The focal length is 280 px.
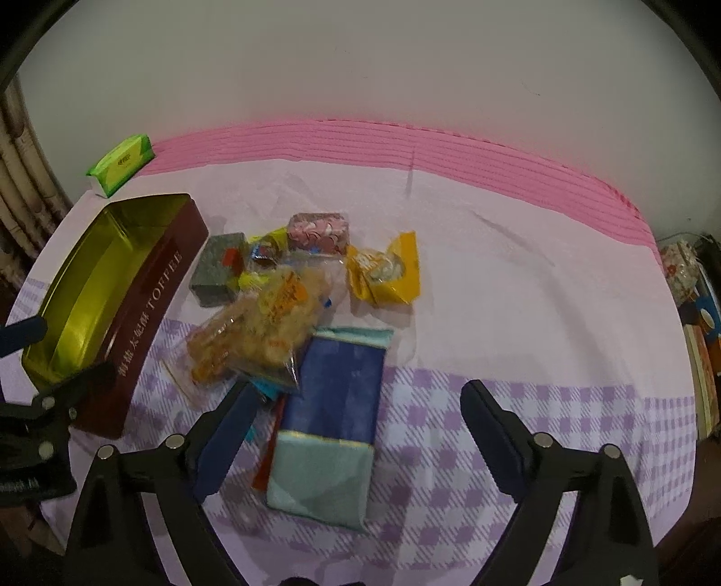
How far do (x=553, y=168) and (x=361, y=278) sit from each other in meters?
0.42

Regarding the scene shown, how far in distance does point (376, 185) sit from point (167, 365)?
0.899 feet

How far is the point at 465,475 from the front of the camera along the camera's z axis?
0.14 metres

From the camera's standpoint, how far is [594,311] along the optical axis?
20.5 centimetres

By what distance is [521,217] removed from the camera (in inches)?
10.73

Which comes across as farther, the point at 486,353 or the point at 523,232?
the point at 523,232

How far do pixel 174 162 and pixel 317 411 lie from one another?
18.82 inches

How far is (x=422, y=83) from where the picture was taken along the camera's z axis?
12.46 inches

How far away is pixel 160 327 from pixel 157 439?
0.10 m

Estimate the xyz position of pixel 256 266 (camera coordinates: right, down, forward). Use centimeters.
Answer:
(-8.2, -3.0, 20.5)

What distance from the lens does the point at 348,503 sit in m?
0.11

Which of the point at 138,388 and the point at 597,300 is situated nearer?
the point at 138,388

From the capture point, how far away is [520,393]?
0.17 metres

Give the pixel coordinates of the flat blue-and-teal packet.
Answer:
(331, 424)

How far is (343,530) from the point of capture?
0.12 meters

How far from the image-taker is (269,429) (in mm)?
155

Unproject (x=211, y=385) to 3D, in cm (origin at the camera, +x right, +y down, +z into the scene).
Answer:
(-10.5, 5.7, 16.7)

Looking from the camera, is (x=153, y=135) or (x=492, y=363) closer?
(x=492, y=363)
